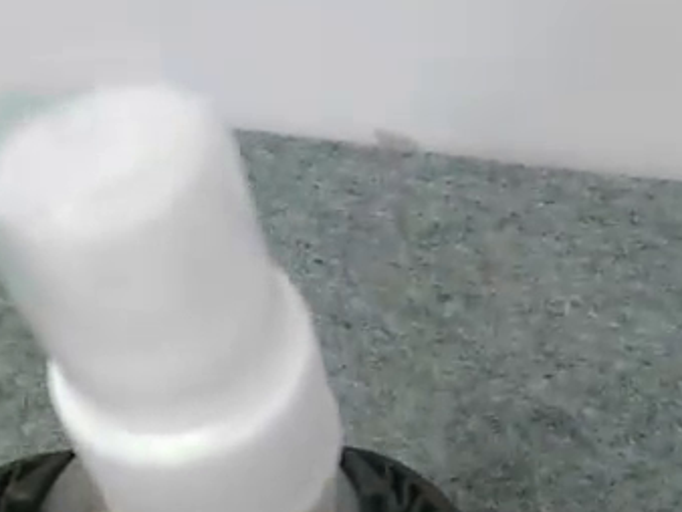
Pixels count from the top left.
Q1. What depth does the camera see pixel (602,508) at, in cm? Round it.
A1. 25 cm

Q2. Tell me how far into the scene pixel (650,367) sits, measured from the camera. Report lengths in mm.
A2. 278 mm

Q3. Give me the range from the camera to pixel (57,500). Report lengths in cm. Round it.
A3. 11 cm

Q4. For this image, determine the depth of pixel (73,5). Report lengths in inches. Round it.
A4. 10 in

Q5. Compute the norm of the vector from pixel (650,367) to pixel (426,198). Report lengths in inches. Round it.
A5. 3 in

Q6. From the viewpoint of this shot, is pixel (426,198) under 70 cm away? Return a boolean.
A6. True

